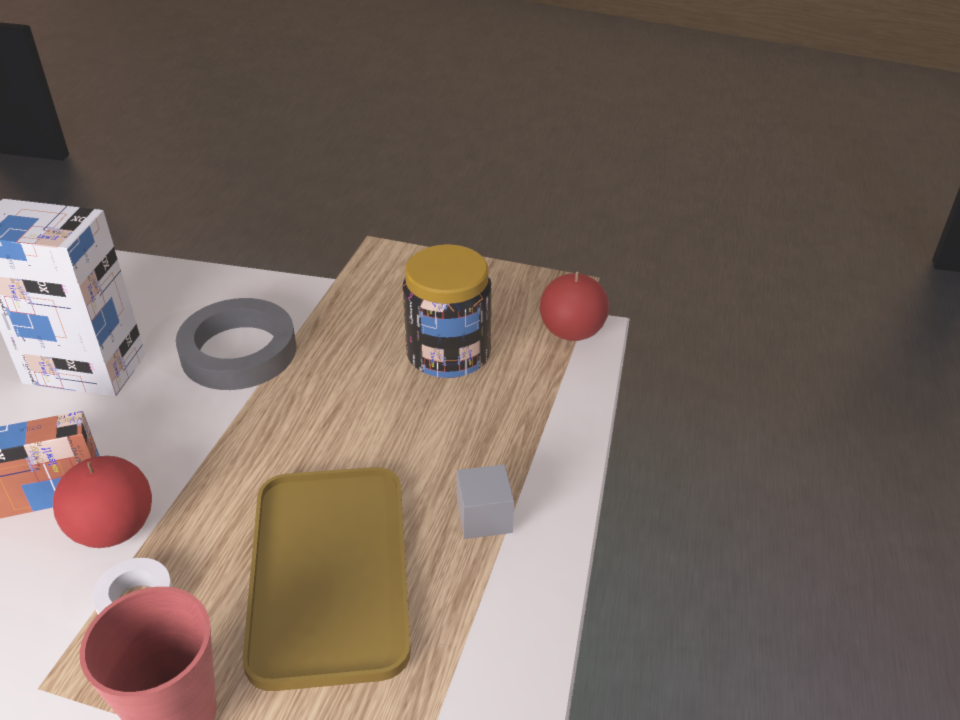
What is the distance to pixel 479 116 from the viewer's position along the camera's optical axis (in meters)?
2.832

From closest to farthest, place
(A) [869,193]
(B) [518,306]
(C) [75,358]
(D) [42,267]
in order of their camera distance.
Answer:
(D) [42,267]
(C) [75,358]
(B) [518,306]
(A) [869,193]

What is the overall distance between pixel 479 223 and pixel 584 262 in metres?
0.301

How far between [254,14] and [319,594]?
3158mm

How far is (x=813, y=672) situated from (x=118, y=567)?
1.115m

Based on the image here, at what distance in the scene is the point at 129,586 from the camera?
27.85 inches

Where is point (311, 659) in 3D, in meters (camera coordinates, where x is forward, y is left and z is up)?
(0.661, 0.117, -0.208)

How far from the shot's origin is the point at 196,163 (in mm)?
2611

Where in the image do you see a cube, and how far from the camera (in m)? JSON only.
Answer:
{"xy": [485, 501], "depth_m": 0.724}

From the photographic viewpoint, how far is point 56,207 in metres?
0.809

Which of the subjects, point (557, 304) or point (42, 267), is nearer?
point (42, 267)

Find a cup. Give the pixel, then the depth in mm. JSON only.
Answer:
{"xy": [152, 656], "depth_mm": 630}

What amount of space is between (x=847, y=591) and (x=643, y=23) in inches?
95.21

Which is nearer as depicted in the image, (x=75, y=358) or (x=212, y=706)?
(x=212, y=706)

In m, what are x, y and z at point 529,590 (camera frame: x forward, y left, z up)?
(0.709, -0.037, -0.172)

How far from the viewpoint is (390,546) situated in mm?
736

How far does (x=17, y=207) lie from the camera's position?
80.9 centimetres

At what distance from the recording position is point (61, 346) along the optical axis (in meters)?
0.838

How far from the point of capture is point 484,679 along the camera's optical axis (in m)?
0.654
